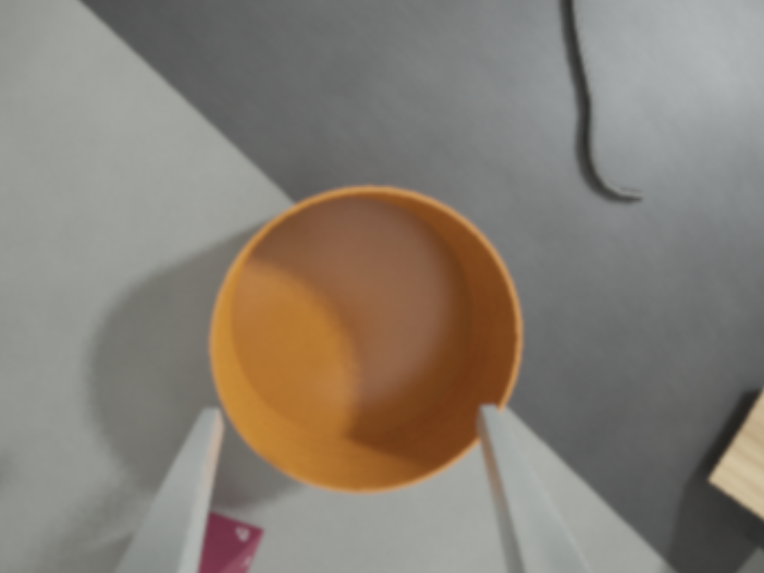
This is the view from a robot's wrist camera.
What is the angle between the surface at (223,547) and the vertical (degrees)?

0 deg.

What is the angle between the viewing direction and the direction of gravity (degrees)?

12 deg.

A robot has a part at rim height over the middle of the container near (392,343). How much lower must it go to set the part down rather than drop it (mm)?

48 mm.

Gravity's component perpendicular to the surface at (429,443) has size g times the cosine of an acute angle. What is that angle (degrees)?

89 deg.

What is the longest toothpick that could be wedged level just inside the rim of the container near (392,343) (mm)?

99 mm.

